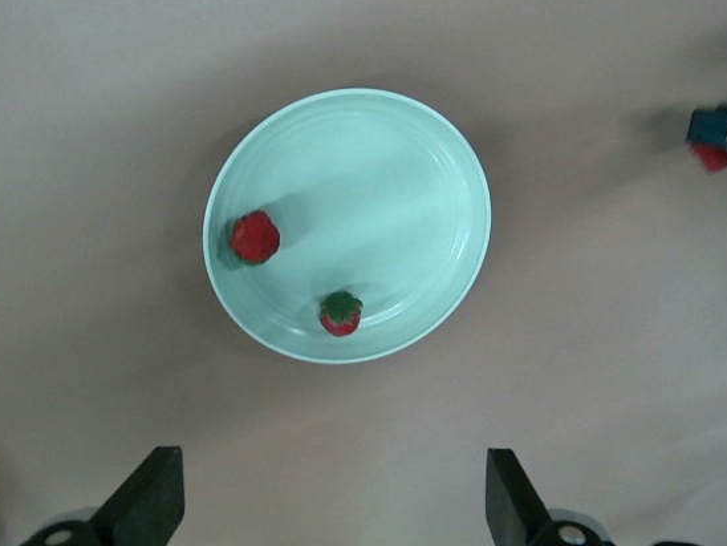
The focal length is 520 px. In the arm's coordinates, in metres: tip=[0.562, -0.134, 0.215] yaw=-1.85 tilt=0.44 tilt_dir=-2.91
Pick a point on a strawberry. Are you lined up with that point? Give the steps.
Strawberry: pixel (254, 239)
Going straight down, the gripper lands at: (280, 217)
Gap right in the image ≈ -0.019 m
Gap up in the image ≈ -0.003 m
Image right, in the arm's axes = (cos(yaw), sin(yaw)) = (cos(-1.85), sin(-1.85)) = (-0.276, -0.961)
Image up, in the arm's axes = (-sin(yaw), cos(yaw)) = (0.961, -0.276)
Move = gap right · image right + gap up · image up = -0.019 · (-0.276, -0.961) + (-0.003) · (0.961, -0.276) = (0.002, 0.019) m
Target = tip + move = (0.562, -0.134) + (0.002, 0.019) = (0.564, -0.115) m
Length of the move = √(0.002² + 0.019²) = 0.019 m
Lined up (within 0.02 m)? 0.019 < 0.02, so yes
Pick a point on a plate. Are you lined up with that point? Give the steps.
Plate: pixel (372, 189)
Going straight down, the gripper lands at: (280, 217)
Gap right in the image ≈ 0.065 m
Gap up in the image ≈ 0.013 m
Image right, in the arm's axes = (cos(yaw), sin(yaw)) = (cos(-1.85), sin(-1.85)) = (-0.276, -0.961)
Image up, in the arm's axes = (-sin(yaw), cos(yaw)) = (0.961, -0.276)
Move = gap right · image right + gap up · image up = 0.065 · (-0.276, -0.961) + 0.013 · (0.961, -0.276) = (-0.005, -0.066) m
Target = tip + move = (0.562, -0.134) + (-0.005, -0.066) = (0.557, -0.200) m
Length of the move = √((-0.005)² + (-0.066)²) = 0.066 m
Lined up (within 0.02 m)? 0.066 ≥ 0.02, so no
